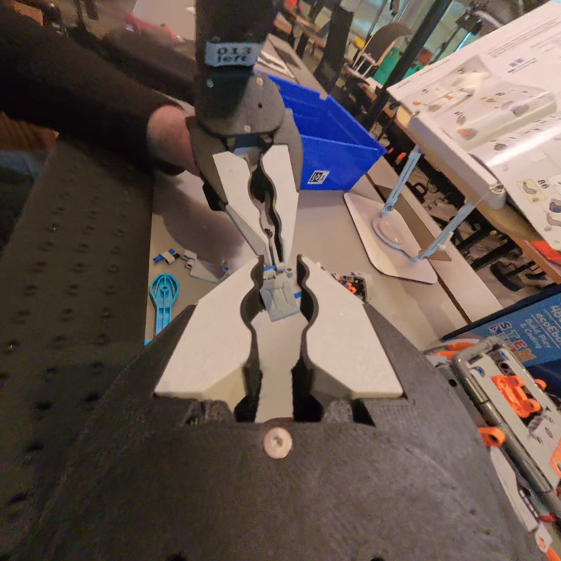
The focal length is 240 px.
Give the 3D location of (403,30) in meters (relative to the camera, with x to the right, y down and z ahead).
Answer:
(1.203, -2.448, 2.305)

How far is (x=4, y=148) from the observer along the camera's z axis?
515 millimetres

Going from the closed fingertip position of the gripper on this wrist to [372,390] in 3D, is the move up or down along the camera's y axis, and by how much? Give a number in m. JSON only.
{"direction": "down", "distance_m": 0.045}

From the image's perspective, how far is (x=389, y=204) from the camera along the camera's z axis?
0.509m

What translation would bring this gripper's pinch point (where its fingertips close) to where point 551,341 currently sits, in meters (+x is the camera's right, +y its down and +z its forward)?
(0.296, 0.082, 0.105)

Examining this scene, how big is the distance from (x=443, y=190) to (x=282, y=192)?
1959 millimetres

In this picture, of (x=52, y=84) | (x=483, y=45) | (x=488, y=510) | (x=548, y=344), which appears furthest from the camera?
(x=483, y=45)

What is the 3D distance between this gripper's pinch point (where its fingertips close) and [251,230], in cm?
5.1

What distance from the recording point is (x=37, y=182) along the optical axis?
0.740 ft

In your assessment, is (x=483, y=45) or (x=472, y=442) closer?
(x=472, y=442)

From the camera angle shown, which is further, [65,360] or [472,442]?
[65,360]

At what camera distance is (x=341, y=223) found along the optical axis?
0.446 m

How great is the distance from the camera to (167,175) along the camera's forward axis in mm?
331

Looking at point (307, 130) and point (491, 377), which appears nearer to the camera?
point (491, 377)

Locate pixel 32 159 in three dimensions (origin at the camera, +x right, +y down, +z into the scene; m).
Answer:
(-0.436, -0.214, 0.414)

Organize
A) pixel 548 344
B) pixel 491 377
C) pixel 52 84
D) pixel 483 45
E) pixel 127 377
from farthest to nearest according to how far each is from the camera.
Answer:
pixel 483 45
pixel 548 344
pixel 52 84
pixel 491 377
pixel 127 377

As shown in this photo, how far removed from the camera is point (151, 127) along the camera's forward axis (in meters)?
0.267

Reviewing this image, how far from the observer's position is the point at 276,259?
0.309 metres

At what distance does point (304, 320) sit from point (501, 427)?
18.0 cm

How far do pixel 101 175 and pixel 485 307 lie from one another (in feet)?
2.226

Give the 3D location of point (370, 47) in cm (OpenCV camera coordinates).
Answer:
(93.3, -242.7, 245.2)

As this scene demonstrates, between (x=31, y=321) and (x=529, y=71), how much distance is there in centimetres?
67.7

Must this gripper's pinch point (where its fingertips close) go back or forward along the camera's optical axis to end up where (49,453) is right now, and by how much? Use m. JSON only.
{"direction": "back", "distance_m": 0.019}

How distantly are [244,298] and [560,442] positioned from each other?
243 mm

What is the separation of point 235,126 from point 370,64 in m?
3.295

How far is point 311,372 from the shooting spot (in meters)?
0.071

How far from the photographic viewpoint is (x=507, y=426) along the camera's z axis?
5.97 inches
